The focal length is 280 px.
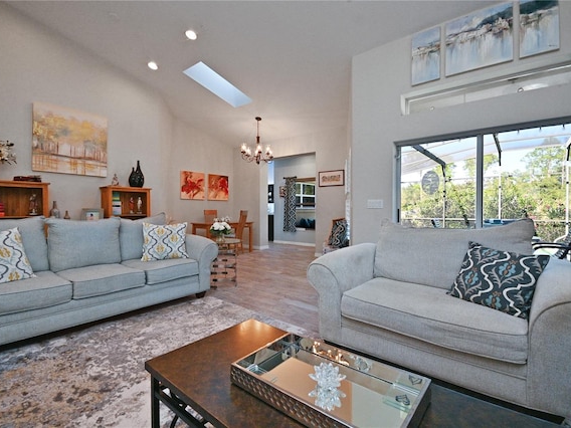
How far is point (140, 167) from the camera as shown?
17.2 ft

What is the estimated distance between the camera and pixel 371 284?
2116 mm

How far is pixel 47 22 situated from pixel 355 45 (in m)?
4.49

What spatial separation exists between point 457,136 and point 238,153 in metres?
5.73

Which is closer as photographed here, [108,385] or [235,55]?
[108,385]

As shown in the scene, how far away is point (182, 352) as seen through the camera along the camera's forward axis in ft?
4.16

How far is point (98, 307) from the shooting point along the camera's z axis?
243 cm

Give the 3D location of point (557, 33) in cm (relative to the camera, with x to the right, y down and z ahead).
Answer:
(254, -169, 272)

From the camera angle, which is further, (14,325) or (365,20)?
(365,20)

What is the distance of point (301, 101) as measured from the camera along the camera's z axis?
5.24 meters

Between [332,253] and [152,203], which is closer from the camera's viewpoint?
[332,253]

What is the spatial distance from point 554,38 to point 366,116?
1845mm

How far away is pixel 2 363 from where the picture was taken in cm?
185

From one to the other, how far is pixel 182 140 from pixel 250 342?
20.5 feet

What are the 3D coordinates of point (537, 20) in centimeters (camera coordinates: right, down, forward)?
(243, -187, 279)

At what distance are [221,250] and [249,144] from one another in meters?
4.46

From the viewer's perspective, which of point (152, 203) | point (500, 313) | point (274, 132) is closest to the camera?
point (500, 313)

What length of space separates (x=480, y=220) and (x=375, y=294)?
2.23m

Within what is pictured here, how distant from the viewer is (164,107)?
586 centimetres

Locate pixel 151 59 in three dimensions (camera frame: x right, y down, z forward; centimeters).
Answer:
(-226, -259, 458)

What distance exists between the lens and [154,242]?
10.4 ft

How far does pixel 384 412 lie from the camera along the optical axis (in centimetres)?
92

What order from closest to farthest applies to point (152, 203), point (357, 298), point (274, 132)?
point (357, 298), point (152, 203), point (274, 132)
